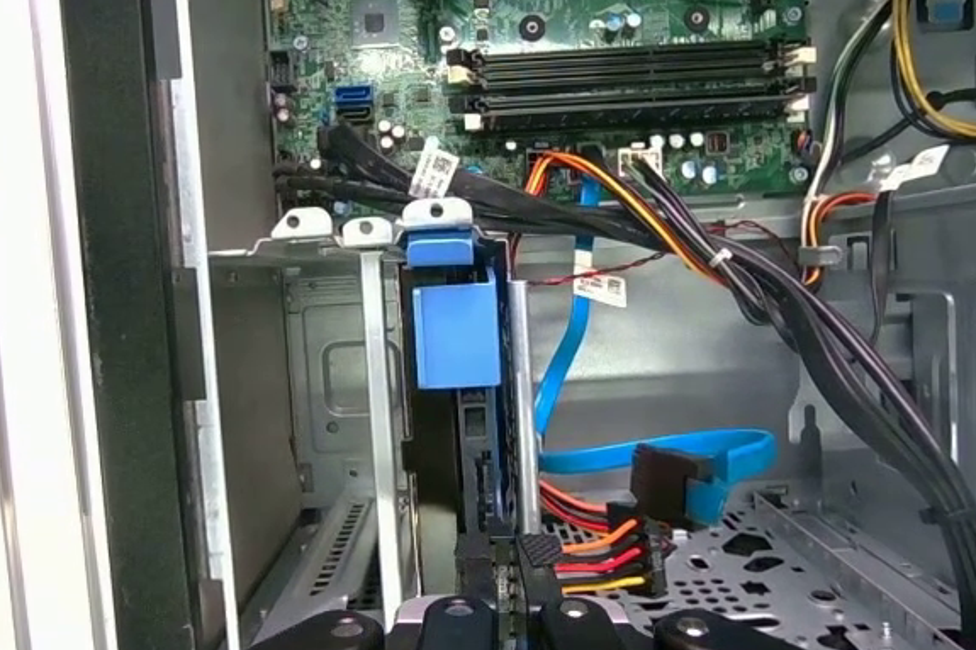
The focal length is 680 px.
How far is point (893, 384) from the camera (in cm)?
21.8
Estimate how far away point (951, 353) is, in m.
0.226
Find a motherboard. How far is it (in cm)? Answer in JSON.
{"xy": [504, 26], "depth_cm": 30.6}
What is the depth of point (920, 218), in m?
0.235
